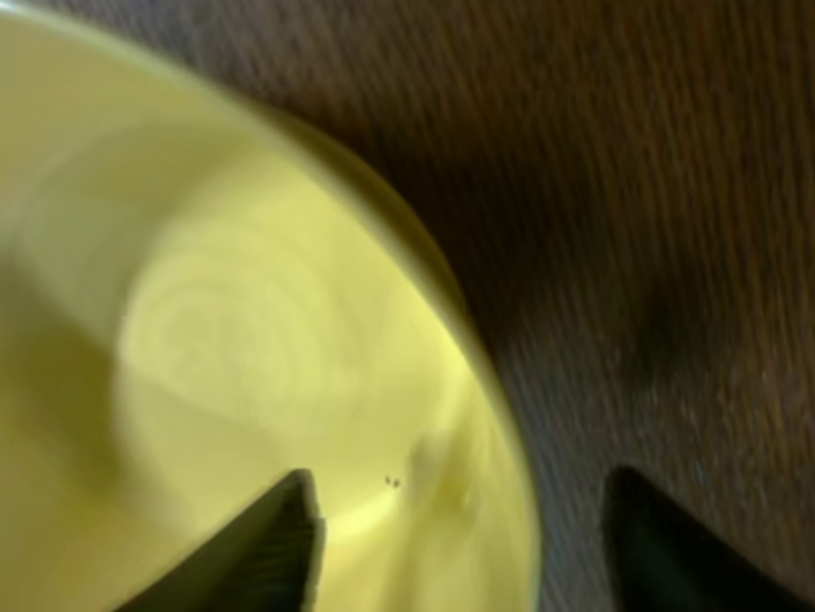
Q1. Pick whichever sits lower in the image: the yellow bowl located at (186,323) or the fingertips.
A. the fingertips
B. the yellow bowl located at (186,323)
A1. A

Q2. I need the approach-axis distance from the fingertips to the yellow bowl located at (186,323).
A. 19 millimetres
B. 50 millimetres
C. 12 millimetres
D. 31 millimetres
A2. D

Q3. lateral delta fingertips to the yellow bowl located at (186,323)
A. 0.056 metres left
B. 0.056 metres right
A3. A

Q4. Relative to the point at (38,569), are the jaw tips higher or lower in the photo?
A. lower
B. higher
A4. B

